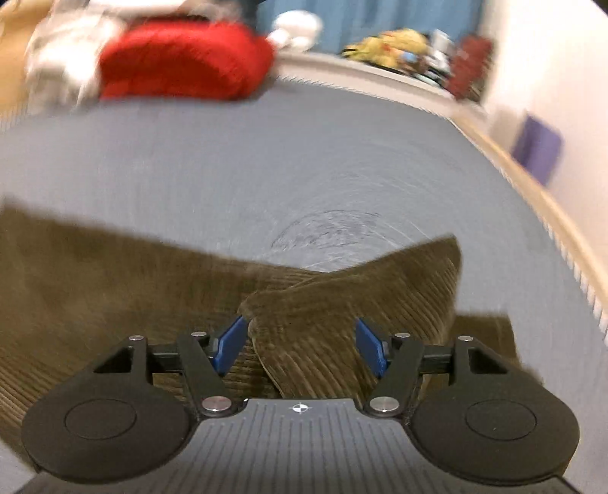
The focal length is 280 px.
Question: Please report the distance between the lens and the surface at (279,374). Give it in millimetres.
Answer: Estimated at 159 mm.

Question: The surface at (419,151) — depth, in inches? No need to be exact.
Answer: About 27 in from the camera.

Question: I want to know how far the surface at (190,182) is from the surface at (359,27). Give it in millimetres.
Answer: About 1834 mm, straight-line.

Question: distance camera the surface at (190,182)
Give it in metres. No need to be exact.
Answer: About 0.41 m.

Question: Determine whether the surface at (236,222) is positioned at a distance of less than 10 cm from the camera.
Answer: No

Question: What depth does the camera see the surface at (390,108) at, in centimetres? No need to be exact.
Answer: Maybe 103 cm.

